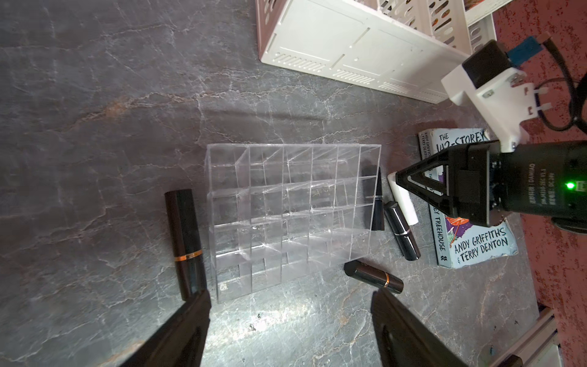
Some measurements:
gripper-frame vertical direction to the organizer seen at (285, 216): Down.
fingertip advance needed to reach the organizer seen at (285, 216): 11.3 centimetres.
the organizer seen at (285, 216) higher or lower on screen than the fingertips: Higher.
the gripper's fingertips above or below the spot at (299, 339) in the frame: Above.
